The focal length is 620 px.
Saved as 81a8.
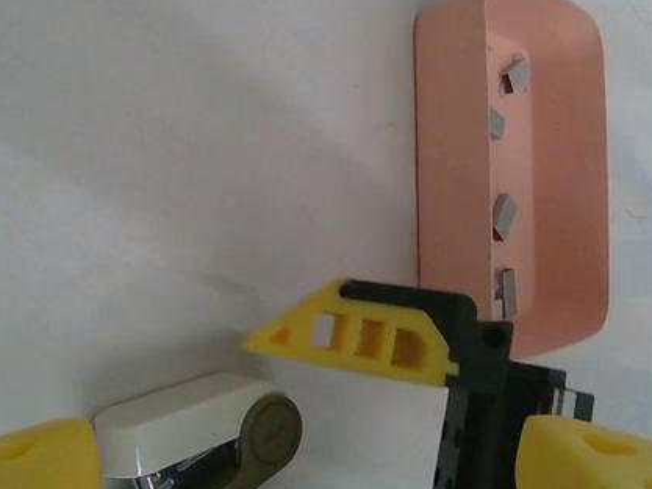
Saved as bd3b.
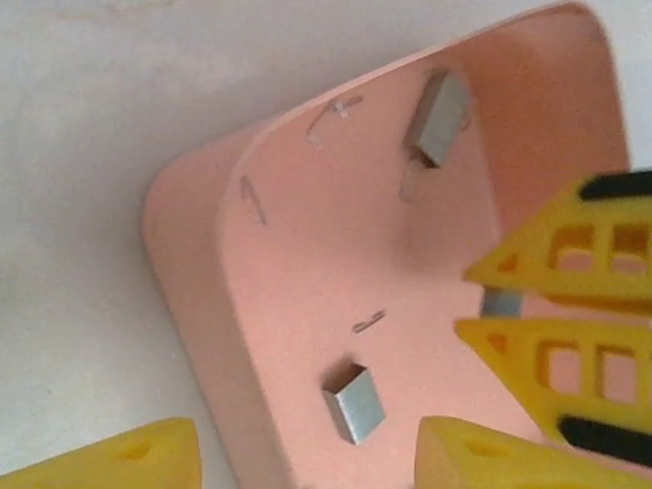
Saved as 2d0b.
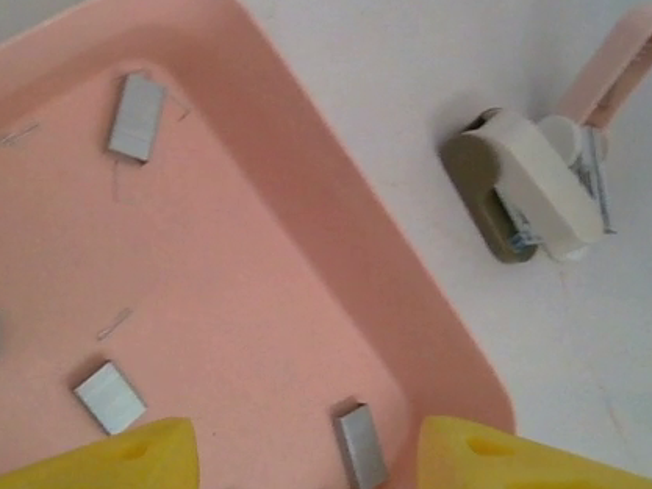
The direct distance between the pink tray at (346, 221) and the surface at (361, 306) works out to 3.7 centimeters.
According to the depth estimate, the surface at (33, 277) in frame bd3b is 11.5 centimeters from the camera.
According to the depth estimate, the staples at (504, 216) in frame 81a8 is 35.0 centimeters from the camera.
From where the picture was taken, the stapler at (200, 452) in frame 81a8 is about 19.0 centimeters away.
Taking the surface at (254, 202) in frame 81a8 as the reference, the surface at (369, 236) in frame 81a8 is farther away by 4.7 centimeters.
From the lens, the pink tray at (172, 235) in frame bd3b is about 10.9 centimeters away.
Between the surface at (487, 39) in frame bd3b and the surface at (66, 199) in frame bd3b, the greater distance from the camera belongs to the surface at (487, 39) in frame bd3b.
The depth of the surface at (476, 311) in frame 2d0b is 26.0 centimeters.
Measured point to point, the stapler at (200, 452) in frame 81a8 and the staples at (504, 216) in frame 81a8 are 22.6 centimeters apart.
